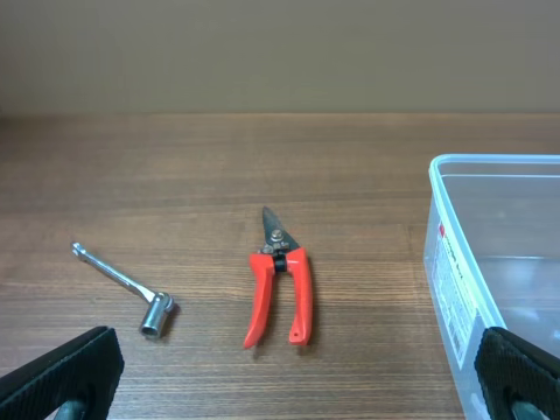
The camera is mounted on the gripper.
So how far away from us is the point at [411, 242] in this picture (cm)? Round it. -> Maybe 36cm.
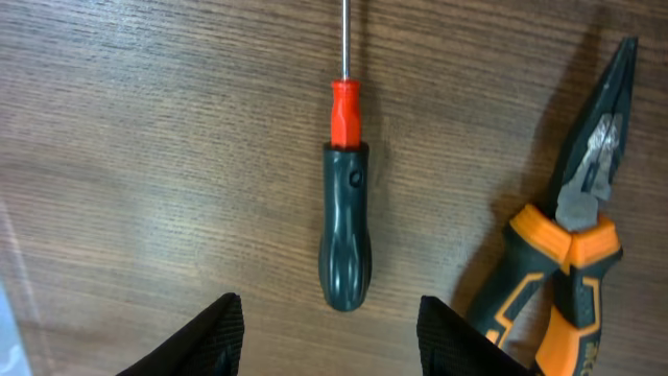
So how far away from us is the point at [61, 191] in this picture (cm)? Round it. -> Maybe 16cm.
